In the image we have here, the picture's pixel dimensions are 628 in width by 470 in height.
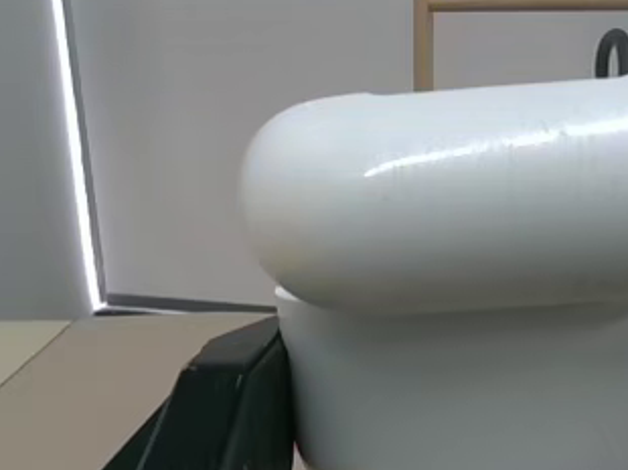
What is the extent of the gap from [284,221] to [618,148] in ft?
0.105

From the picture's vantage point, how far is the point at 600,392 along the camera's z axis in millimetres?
82

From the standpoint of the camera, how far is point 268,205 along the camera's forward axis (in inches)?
3.10

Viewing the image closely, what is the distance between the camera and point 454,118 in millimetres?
77

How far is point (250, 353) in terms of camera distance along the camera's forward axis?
0.087m

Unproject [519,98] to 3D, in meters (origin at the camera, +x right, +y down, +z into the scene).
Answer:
(0.020, -0.013, 0.077)

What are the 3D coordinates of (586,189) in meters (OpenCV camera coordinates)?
(0.025, -0.004, 0.070)

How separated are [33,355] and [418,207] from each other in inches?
27.98

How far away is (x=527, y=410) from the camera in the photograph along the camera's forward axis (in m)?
0.084

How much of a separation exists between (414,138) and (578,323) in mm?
26

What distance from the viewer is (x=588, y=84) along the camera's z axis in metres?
0.078

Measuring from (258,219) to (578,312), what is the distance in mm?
34

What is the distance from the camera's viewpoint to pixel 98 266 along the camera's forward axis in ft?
4.483

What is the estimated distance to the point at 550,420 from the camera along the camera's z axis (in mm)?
84

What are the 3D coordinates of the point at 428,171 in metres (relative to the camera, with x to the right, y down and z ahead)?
(0.011, -0.006, 0.073)

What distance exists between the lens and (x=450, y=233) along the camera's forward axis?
0.239 ft

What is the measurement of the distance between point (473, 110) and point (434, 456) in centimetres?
3.8
